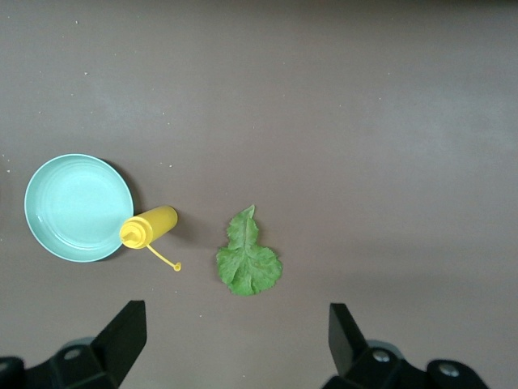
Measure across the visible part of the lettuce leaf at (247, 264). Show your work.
Actual size: about 14.2 cm
Edges: (229, 224), (260, 291)
Apparent size = sqrt((260 - 229)^2 + (291 - 224)^2) = 74 px
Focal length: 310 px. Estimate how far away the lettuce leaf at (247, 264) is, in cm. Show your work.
Depth = focal length * actual size / apparent size = 310 * 14.2 / 74 = 59.5 cm
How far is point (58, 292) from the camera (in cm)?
60.8
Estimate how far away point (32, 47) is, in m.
0.556
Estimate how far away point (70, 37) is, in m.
0.554
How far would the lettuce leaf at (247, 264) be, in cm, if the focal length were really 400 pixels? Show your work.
Depth = focal length * actual size / apparent size = 400 * 14.2 / 74 = 76.8 cm
